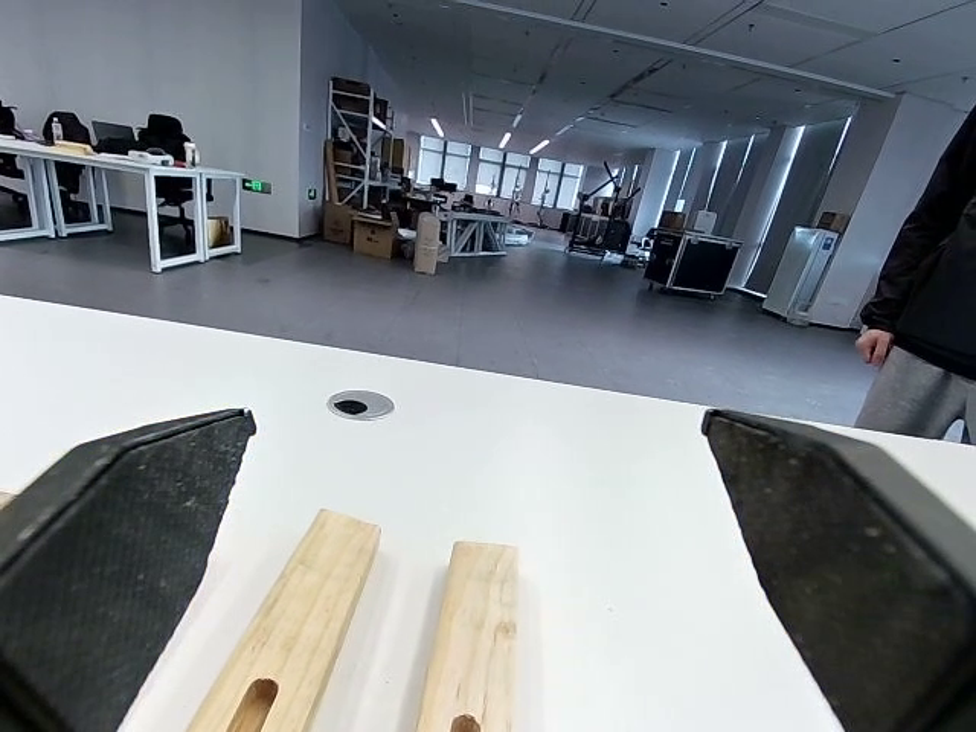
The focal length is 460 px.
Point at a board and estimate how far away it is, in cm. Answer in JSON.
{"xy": [468, 690], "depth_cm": 17.4}
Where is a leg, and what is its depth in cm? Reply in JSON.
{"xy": [917, 400], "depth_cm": 94.5}
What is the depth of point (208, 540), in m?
0.08
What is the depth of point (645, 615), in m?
0.25
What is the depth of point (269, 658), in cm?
17.2
